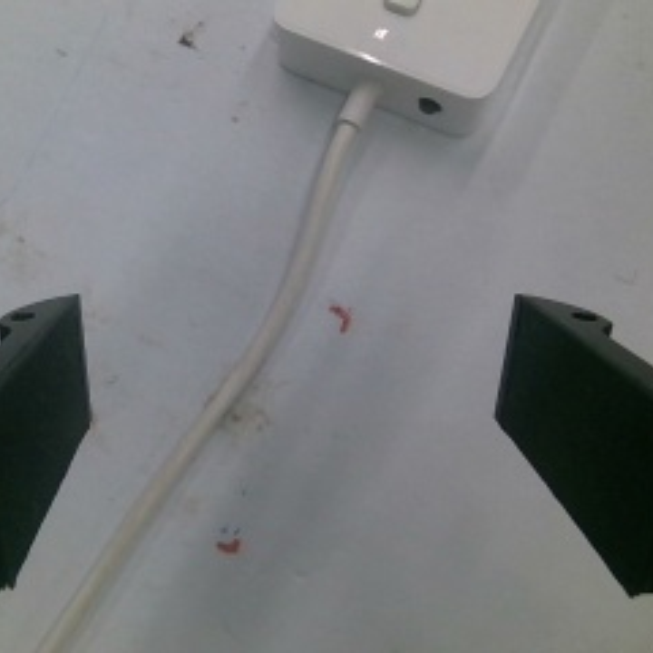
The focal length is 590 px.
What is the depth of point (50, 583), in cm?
23.5
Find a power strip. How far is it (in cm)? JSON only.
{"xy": [431, 47], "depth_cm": 20.4}
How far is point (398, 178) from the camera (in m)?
0.230
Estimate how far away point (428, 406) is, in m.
0.218
